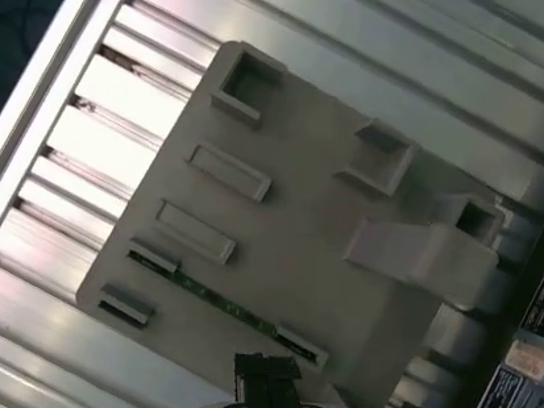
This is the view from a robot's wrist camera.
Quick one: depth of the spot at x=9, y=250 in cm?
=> 34.1 cm.
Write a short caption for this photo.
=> A grey holder plate rests on a grooved metal surface, seen from above.
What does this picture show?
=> It shows a grey plate with several raised holders on a ribbed metal surface, with a thin green circuit board held in one of the slots.
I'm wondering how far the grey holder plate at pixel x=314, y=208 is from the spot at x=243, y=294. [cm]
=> 7.4 cm.
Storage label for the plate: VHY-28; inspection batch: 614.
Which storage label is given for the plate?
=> The storage label for the plate is VHY-28.
